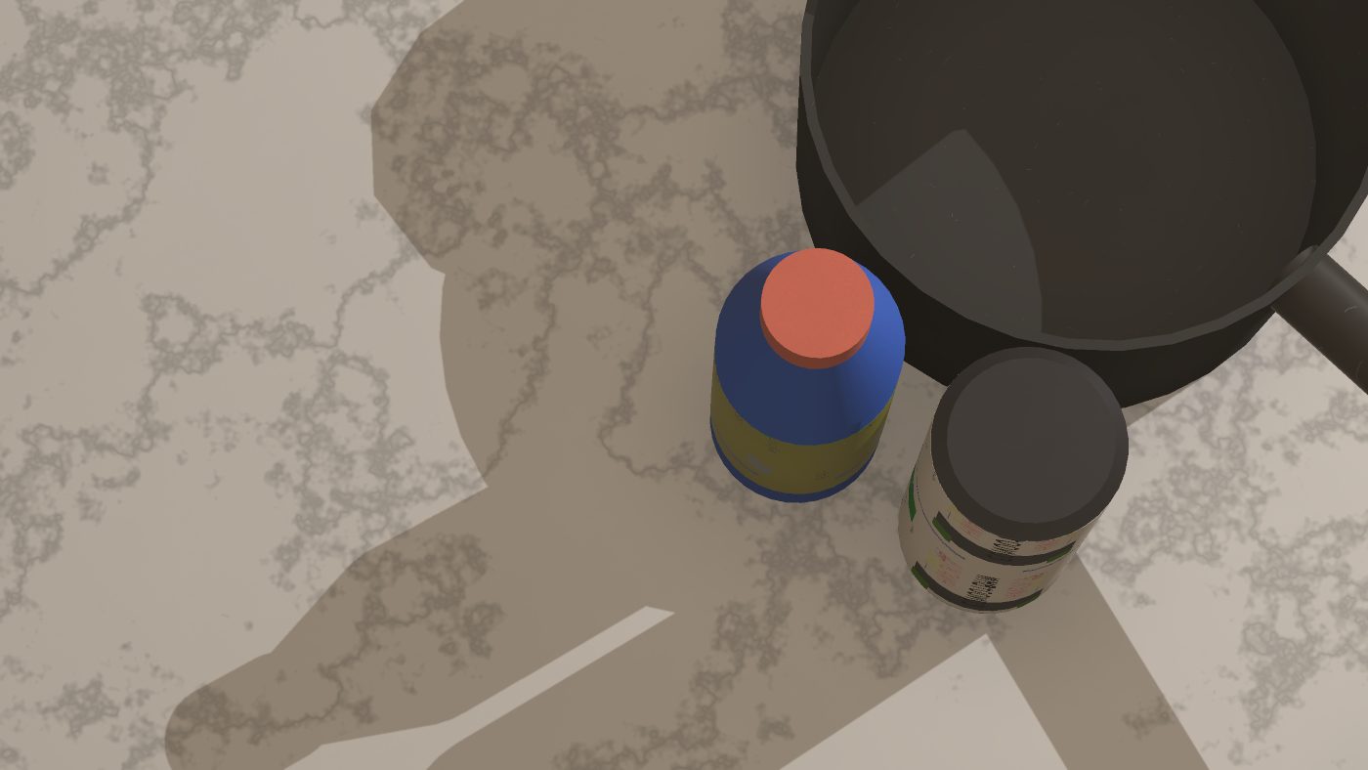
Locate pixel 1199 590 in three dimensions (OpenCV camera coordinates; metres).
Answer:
(0.156, 0.062, 1.035)

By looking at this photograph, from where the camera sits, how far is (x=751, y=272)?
94.8 centimetres

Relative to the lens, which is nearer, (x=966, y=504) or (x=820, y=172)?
(x=966, y=504)

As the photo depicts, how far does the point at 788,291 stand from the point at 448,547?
0.181 metres

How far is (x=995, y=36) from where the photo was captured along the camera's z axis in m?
1.069

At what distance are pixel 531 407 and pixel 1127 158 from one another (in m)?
0.201

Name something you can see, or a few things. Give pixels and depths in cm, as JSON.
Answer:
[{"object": "can", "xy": [1011, 478], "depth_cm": 90.5}]

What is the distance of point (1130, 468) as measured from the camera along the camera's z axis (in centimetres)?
104.3

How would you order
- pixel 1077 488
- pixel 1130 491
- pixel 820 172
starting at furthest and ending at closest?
1. pixel 1130 491
2. pixel 820 172
3. pixel 1077 488

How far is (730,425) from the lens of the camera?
3.219ft

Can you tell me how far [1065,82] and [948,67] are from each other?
3.7 centimetres

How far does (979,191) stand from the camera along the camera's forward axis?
1.058m

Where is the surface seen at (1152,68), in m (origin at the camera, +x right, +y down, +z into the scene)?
(0.147, -0.099, 1.067)

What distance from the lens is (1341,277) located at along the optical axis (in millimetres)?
959

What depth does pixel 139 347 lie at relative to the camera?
1.049 m

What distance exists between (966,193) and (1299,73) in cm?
11.2

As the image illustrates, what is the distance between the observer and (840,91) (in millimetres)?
1064
